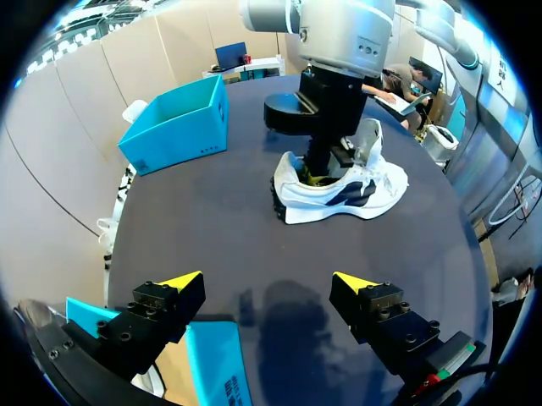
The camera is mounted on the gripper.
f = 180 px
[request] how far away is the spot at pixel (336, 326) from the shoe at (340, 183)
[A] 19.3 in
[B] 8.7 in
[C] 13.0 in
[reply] B
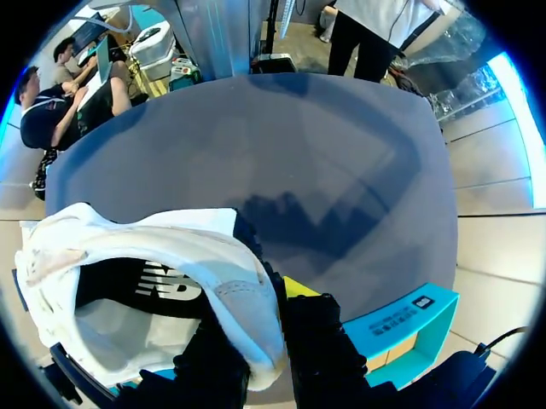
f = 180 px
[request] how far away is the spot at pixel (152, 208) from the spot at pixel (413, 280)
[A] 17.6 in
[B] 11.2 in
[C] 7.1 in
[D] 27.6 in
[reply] D
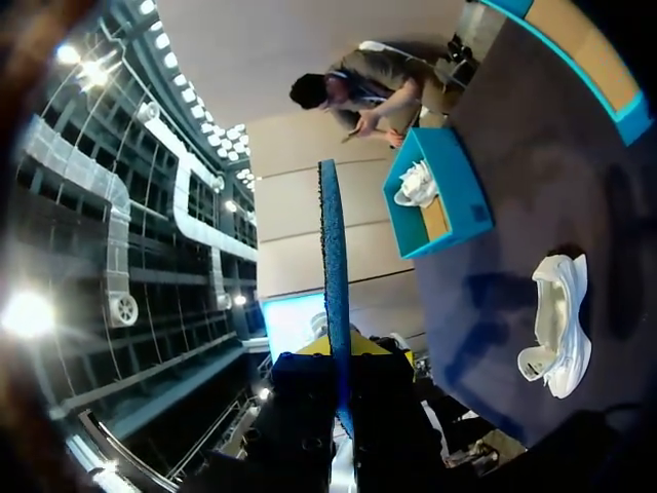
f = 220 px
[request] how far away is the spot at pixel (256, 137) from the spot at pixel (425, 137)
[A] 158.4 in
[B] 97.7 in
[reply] B
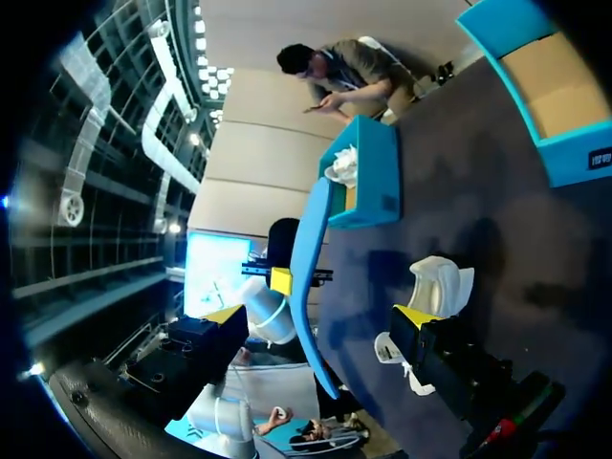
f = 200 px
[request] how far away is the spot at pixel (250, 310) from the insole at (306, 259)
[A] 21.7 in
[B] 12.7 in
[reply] B
